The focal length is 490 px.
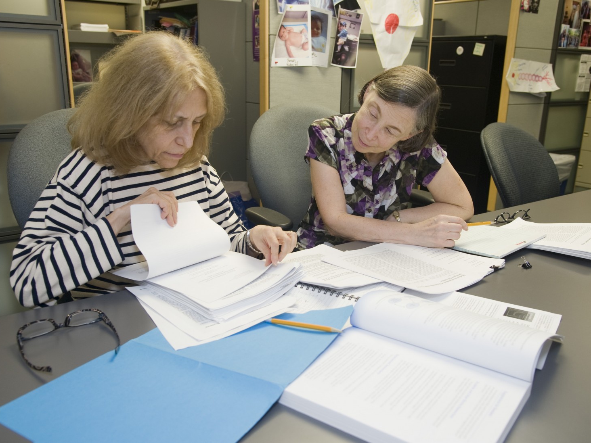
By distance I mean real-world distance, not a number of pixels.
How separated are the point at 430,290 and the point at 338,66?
1756 mm

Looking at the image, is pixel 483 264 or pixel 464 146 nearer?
pixel 483 264

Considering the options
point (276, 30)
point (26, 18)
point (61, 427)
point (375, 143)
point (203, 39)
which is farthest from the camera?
point (203, 39)

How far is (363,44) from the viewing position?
254cm

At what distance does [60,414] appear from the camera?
586 millimetres

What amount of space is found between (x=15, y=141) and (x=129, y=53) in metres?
0.36

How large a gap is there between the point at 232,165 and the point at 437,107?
6.94 ft

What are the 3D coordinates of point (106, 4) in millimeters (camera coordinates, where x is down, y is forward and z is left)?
(-1632, 3723, 1416)

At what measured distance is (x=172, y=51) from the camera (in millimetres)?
1026

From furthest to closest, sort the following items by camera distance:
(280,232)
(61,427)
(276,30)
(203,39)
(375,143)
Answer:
1. (203,39)
2. (276,30)
3. (375,143)
4. (280,232)
5. (61,427)

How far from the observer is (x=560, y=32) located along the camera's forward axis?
3.38 meters

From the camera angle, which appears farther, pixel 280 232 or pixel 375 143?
pixel 375 143

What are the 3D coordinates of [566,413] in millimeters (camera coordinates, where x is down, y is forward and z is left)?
(237, 604, -335)

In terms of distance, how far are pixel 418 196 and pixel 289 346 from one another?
1015 millimetres

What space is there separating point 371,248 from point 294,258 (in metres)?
0.20

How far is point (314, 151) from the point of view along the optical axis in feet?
4.70

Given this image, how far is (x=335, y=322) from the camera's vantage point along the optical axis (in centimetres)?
78

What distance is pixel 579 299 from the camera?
935mm

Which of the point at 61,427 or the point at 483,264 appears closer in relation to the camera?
the point at 61,427

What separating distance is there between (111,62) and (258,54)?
170 centimetres

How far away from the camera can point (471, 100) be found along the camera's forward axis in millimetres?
3329

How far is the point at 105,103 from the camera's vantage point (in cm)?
103

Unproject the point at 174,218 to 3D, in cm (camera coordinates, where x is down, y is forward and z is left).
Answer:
(-1, 98, 24)
